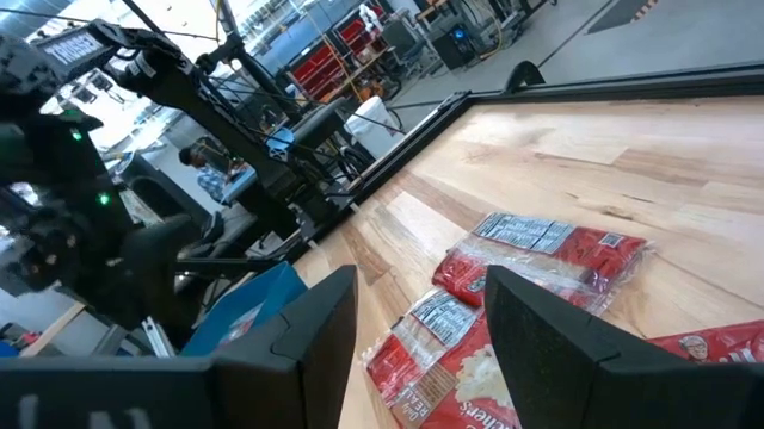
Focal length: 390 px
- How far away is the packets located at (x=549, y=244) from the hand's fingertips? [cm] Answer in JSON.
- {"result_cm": 27.4}
